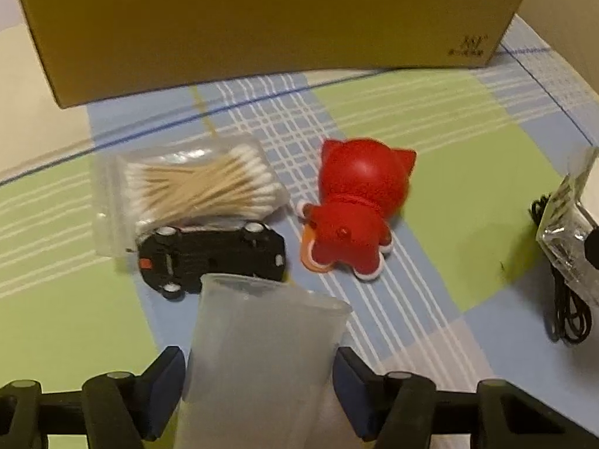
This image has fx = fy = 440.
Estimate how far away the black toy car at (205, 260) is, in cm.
19.7
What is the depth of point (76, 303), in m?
0.196
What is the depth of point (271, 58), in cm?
25.9
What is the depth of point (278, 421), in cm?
12.8
